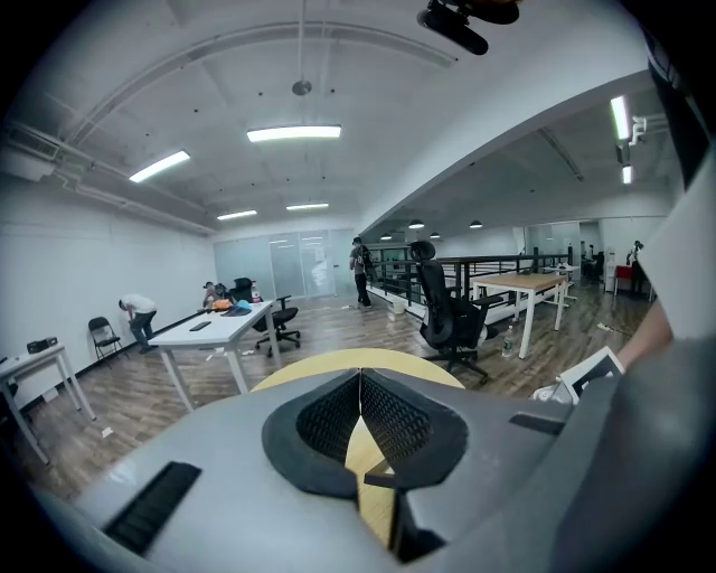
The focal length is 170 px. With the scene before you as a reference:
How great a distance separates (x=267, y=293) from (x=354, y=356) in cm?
602.0

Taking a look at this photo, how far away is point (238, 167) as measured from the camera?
3110 millimetres

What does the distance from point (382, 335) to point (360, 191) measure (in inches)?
195.86

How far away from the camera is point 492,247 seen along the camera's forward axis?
6117mm

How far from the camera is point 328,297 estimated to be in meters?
5.763

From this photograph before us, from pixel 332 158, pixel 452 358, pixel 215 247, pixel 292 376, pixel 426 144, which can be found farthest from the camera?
pixel 215 247

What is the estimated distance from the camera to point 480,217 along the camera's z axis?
18.670 ft

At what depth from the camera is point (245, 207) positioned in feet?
16.409

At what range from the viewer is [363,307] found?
4.095 meters

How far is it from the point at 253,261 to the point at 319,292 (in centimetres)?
264.2

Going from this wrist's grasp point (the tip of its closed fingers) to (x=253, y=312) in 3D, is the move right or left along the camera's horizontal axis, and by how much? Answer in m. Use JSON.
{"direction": "left", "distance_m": 0.830}

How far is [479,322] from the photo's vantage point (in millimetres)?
1067

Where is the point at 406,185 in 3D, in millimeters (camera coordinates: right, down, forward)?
(844, -1834, 2770)

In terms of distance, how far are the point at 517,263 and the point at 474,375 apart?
2.438 metres

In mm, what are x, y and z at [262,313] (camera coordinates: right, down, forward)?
(-819, 238, 1288)

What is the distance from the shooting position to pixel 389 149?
303.9 cm

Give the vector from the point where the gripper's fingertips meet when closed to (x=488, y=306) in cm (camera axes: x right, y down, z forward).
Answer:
(90.5, 9.4, 92.7)

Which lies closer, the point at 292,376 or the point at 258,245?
the point at 292,376

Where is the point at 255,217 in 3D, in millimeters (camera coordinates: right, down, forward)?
(-3692, -2394, 5175)

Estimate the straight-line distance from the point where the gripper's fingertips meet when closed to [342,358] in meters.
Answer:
0.537

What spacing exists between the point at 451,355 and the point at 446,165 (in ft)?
7.364

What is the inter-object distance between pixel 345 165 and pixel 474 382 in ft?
16.979

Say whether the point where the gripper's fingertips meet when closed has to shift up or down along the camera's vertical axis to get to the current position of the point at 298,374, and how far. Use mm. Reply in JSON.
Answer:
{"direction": "down", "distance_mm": 244}

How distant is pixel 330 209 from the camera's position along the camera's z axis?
5788mm

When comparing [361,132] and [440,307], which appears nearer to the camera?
[440,307]

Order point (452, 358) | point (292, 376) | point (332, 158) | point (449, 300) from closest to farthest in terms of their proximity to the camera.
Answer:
1. point (292, 376)
2. point (449, 300)
3. point (452, 358)
4. point (332, 158)

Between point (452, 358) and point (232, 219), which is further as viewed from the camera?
point (232, 219)
